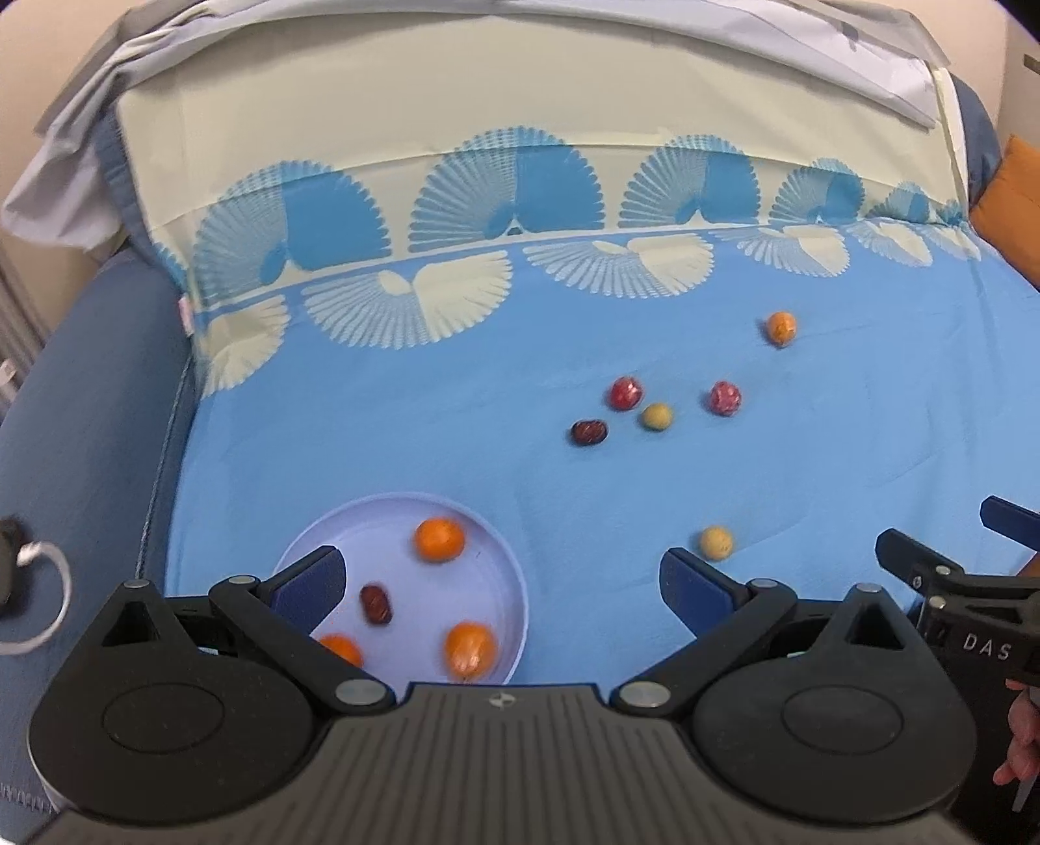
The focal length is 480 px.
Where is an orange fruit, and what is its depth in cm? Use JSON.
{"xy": [439, 538], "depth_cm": 34.4}
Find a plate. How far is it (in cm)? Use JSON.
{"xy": [481, 585], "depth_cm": 34.5}
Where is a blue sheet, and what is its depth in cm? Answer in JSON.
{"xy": [901, 406], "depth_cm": 42.4}
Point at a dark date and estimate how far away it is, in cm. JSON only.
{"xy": [374, 597], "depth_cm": 32.6}
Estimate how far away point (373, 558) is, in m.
0.361
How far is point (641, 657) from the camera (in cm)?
30.6
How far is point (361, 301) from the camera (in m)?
0.585
